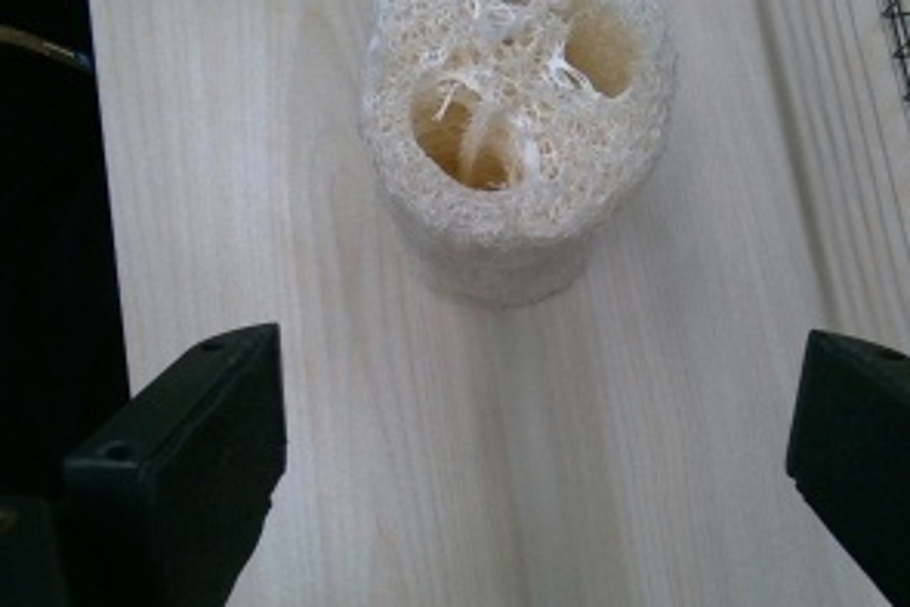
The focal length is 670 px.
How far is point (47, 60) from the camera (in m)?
0.327
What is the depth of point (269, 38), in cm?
20.8
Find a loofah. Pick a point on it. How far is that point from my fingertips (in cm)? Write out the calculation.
Where the fingertips would meet: at (523, 349), depth: about 11.2 cm
Loofah: at (519, 112), depth: about 12.6 cm
Ahead = object depth - fingertip depth = 12.6 - 11.2 = 1.4 cm
Right of the fingertips: about 0.0 cm
Down from the fingertips: about -4.4 cm
Total distance = sqrt(ahead^2 + right^2 + down^2) = sqrt(1.4^2 + 0.0^2 + (-4.4)^2) = 4.6 cm
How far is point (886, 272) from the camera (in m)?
0.197
